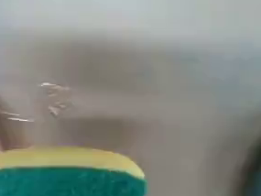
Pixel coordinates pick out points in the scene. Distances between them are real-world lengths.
What's the straight distance from the spot at (117, 148) over to the spot at (71, 82)?
6.4 centimeters
What distance is there between the spot at (115, 67) and the spot at (98, 128)?
4.9 centimeters
Please verify whether the lens is less than 50 centimeters from the spot at (98, 128).
yes
Quick one: depth of the spot at (115, 67)?
26.8 centimeters
What's the range from the camera to the spot at (1, 57)?
25.8 centimeters
I'd like the distance from the camera to the spot at (117, 148).
28.2 centimeters
